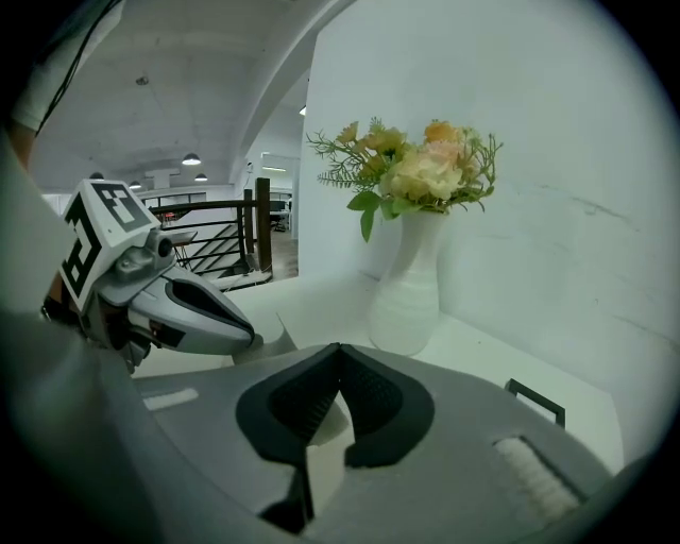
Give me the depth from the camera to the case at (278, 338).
~23.1 cm
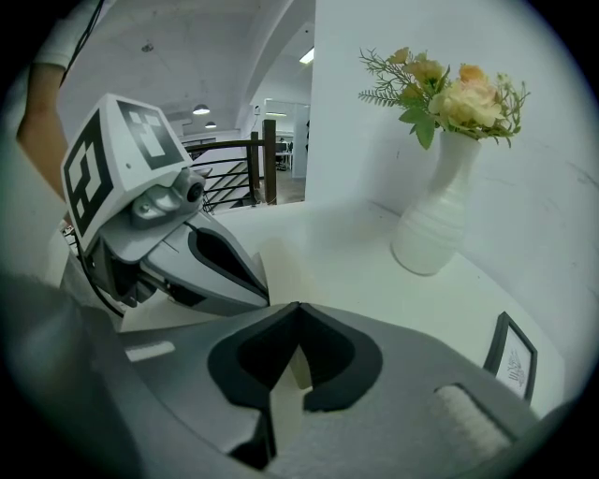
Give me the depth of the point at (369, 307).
~14.1 cm
